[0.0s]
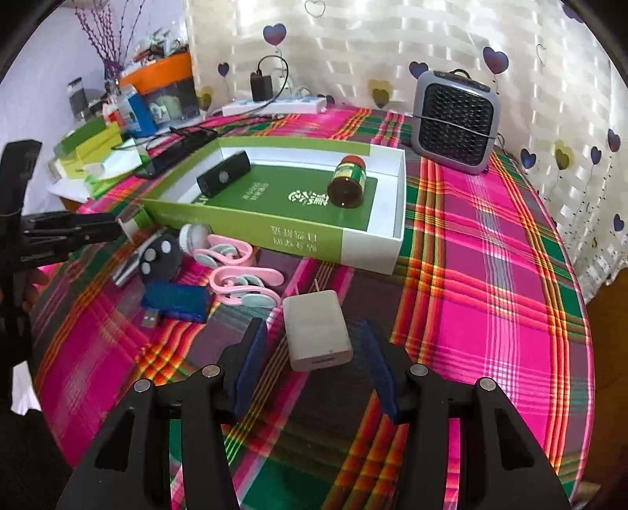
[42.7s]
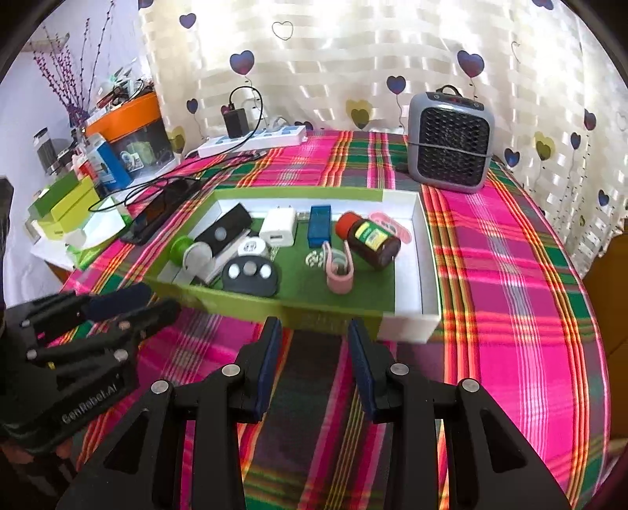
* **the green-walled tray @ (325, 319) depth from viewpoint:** 15.3 cm
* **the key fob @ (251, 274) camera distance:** 19.2 cm
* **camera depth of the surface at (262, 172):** 36.2 cm
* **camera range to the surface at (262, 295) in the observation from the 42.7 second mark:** 18.9 cm
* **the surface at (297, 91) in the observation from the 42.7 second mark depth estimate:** 44.4 cm
